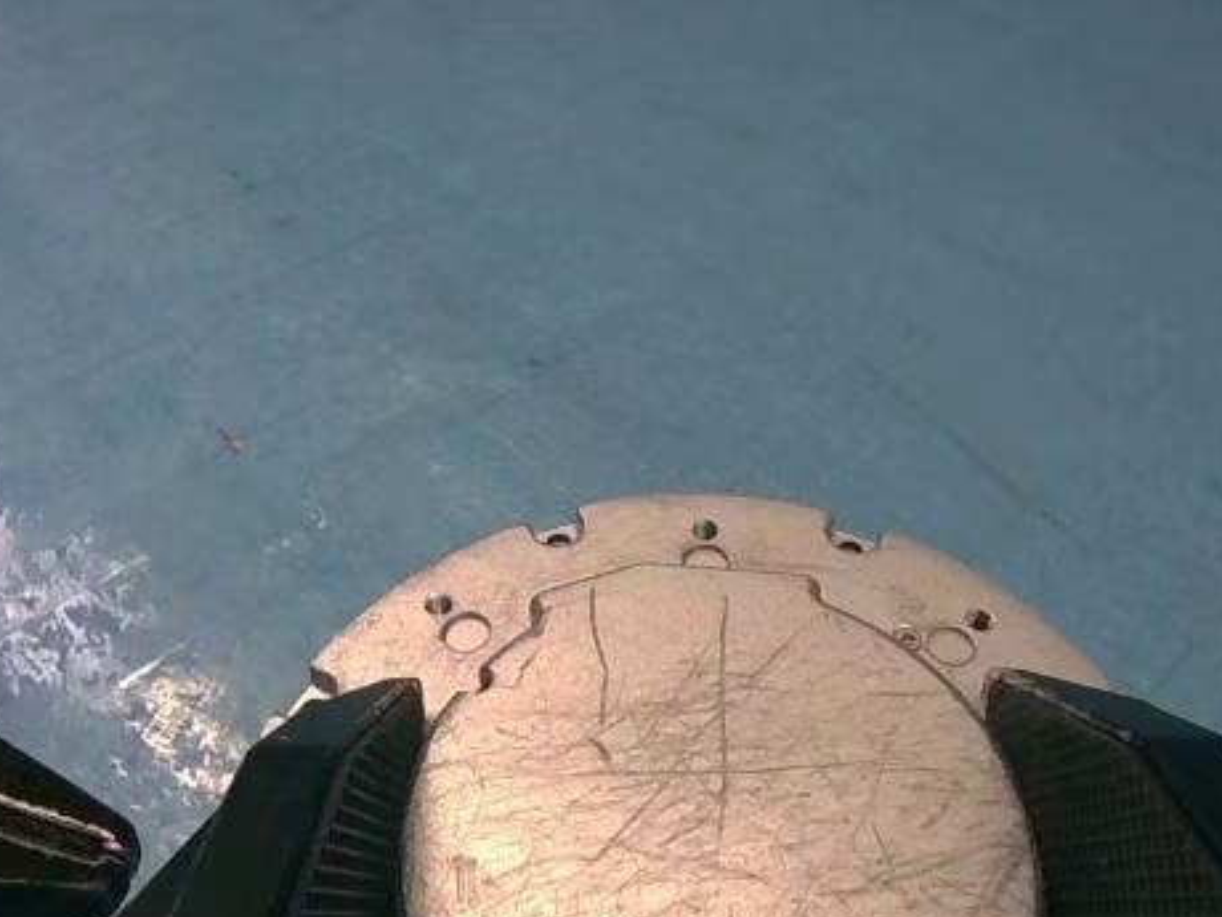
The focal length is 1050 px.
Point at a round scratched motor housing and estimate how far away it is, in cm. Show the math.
Pixel: (723, 899)
Edges: (404, 896), (1032, 853)
Apparent size = √((1032 - 404)² + (896 - 853)²) = 629 px
Physical size ≈ 5.4 cm
Distance = focal length × physical size / apparent size = 1050 × 5.4 / 629 = 9.0 cm
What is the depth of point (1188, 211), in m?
0.249
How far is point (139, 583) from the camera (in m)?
0.173
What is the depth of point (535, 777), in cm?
9.7
